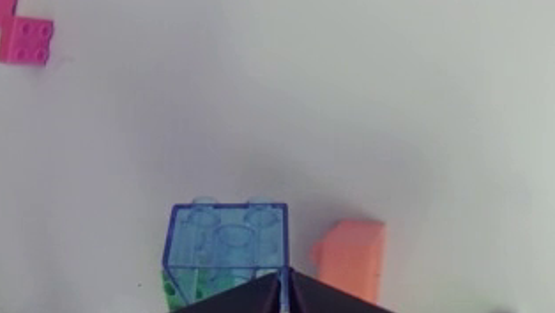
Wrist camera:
<question>Not the pixel distance, the real one: how far is pixel (18, 262) from pixel (467, 239)? No need to be exact.</question>
<answer>13 inches</answer>
<question>I'd like to know the distance between pixel (52, 99) and pixel (354, 200). No need to be exact.</question>
<answer>8 inches</answer>
<question>Roughly how far is pixel (460, 269) from pixel (490, 211) in the actual scene? No need to be exact.</question>
<answer>1 inch</answer>
<question>Which is farther from the spot the photo was taken from, pixel (18, 262) or pixel (395, 96)?</question>
<answer>pixel (18, 262)</answer>
<question>For this image, determine the depth of pixel (52, 99). No need to be exact.</question>
<answer>9 inches</answer>
<question>Estimate the camera's range to pixel (354, 200). No need to be exact.</question>
<answer>6 inches</answer>
<question>Tell me the distance from the viewpoint to pixel (460, 269). No need to be exact.</question>
<answer>6 inches</answer>
